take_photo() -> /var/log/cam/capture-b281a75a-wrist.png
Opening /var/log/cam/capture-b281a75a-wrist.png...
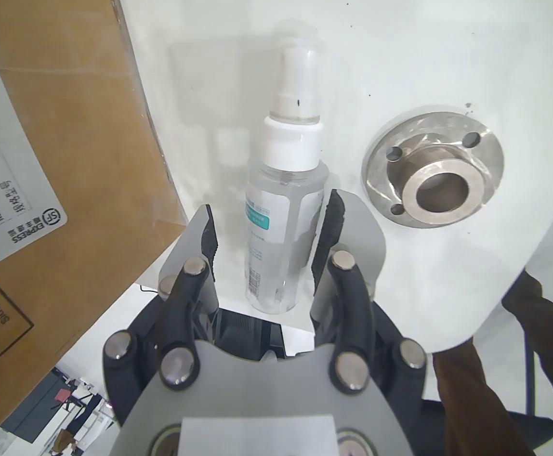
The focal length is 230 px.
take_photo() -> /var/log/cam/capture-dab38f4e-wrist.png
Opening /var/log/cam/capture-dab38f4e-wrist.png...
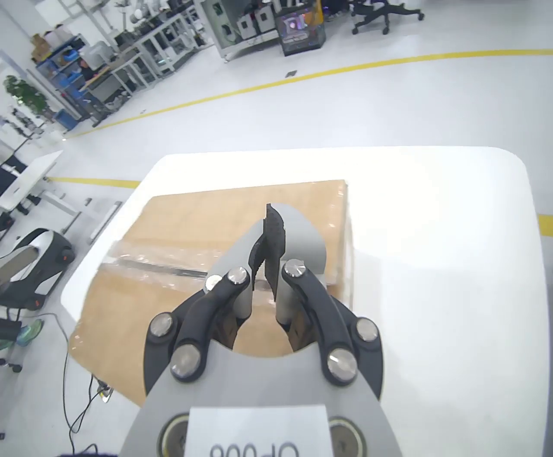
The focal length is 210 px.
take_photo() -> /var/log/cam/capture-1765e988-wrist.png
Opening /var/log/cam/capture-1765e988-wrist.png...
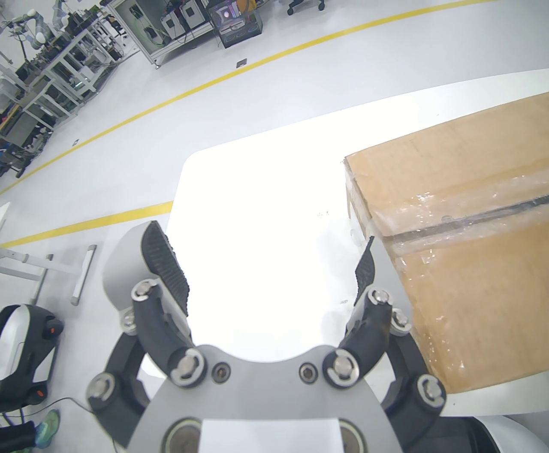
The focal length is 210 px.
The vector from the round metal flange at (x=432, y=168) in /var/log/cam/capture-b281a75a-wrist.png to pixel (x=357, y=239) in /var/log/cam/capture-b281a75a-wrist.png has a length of 5 cm.
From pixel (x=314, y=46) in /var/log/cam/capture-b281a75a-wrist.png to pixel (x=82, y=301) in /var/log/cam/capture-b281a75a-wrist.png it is 16 cm.
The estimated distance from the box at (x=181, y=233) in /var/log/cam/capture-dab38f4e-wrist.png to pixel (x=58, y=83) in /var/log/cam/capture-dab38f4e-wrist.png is 639 cm.
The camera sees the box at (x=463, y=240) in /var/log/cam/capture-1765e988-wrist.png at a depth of 17 cm.
